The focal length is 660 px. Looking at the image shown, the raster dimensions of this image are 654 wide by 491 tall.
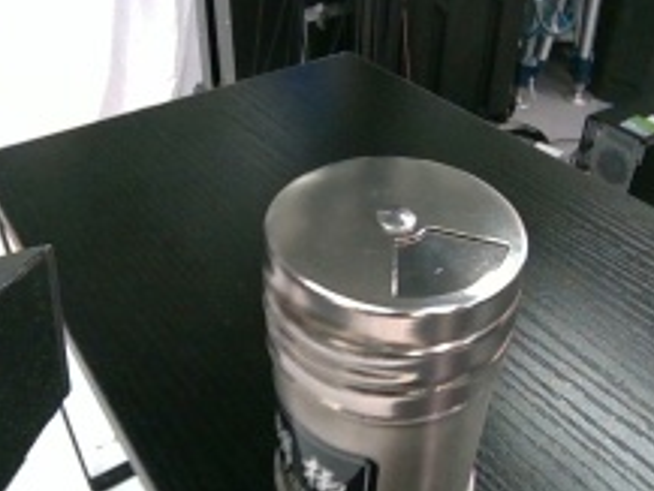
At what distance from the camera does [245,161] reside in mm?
270

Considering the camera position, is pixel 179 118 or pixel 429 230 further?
pixel 179 118

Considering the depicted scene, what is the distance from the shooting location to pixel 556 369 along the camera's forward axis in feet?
0.60

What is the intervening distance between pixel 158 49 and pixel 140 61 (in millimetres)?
59

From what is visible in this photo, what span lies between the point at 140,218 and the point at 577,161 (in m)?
1.52

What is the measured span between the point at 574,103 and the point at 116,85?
1569mm

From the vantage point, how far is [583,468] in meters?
0.16

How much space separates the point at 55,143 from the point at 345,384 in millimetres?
230

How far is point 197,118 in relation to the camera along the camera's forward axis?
299 mm

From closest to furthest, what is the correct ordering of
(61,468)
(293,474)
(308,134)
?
(293,474), (308,134), (61,468)

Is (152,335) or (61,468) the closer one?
(152,335)

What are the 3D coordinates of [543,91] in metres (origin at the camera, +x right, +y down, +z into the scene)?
(0.797, -0.567, 2.408)

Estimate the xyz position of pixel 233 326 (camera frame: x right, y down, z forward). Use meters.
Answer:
(-0.028, 0.024, 0.194)

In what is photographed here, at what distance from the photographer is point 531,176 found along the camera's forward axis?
26.3cm

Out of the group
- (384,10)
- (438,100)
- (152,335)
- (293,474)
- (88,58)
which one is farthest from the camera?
(88,58)

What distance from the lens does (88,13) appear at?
1.58 meters

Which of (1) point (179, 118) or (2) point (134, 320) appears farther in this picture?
(1) point (179, 118)

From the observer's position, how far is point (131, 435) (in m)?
0.16

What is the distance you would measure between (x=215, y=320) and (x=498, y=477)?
0.09 meters

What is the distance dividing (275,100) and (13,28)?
1.51m

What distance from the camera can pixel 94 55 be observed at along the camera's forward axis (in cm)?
163.0

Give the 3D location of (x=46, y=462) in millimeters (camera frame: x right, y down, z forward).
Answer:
(-174, 134, 404)

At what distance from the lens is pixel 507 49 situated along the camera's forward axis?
2.05m
